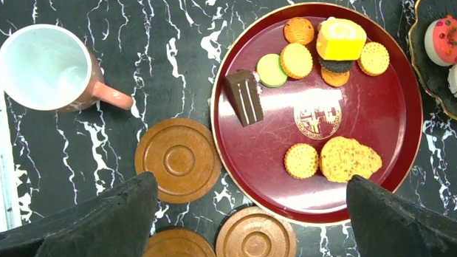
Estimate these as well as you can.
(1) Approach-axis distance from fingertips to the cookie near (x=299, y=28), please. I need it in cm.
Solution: approximately 31.8 cm
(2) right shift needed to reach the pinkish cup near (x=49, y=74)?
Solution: no
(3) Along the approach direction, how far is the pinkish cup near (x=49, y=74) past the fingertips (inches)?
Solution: approximately 8.1 in
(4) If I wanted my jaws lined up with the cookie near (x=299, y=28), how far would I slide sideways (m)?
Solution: right 0.063 m
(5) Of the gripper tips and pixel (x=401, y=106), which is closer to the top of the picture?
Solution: pixel (x=401, y=106)
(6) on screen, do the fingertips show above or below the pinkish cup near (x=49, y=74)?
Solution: below
